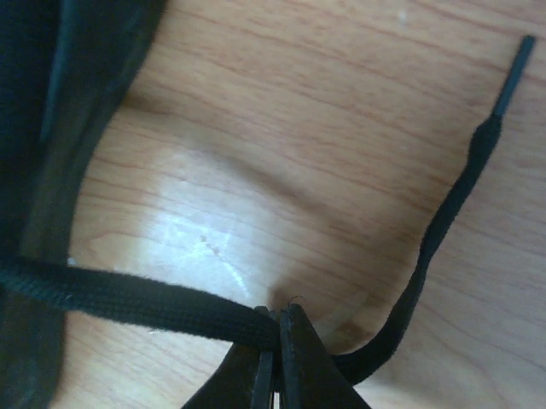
the spot at (45, 279) or the spot at (247, 265) nearer camera: the spot at (45, 279)
the spot at (213, 117) depth (from camera): 9.0 centimetres
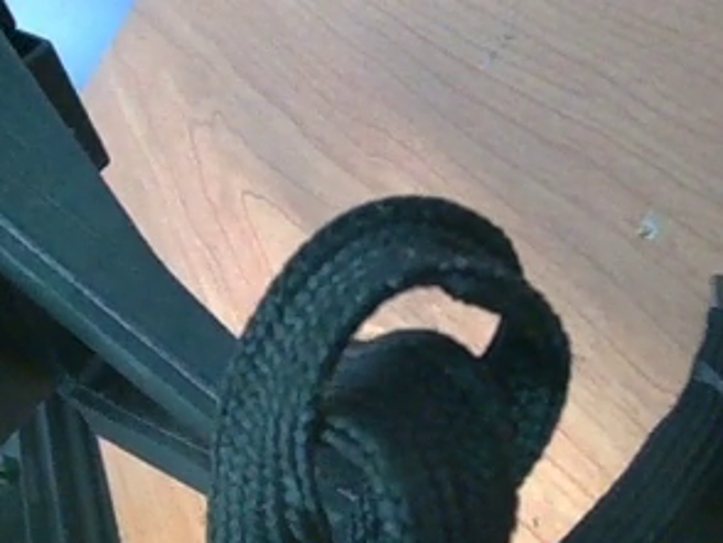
the spot at (20, 92) or the spot at (207, 200) nearer camera: the spot at (20, 92)
the spot at (276, 529) depth (from camera): 6.8 centimetres
